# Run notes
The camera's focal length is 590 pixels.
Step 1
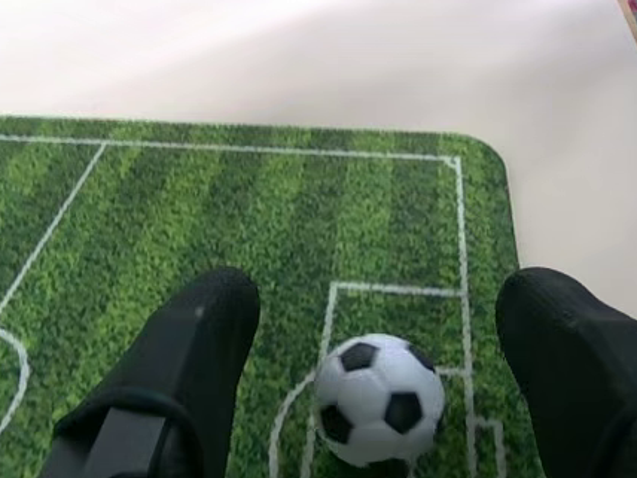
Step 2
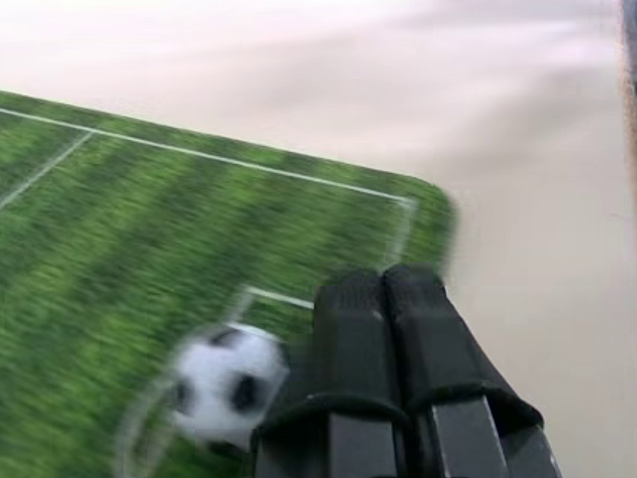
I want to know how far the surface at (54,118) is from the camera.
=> Roughly 7.2 inches
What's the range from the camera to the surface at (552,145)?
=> Roughly 7.6 inches
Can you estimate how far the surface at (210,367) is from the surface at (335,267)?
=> Roughly 1.8 inches
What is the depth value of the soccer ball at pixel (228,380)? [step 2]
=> Roughly 3.8 inches
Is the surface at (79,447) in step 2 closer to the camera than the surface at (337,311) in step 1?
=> Yes
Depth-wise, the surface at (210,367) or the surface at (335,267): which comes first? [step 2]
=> The surface at (210,367)
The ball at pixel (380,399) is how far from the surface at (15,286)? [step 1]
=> Roughly 3.7 inches
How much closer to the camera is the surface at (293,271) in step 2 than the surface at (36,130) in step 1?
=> 2.1 inches
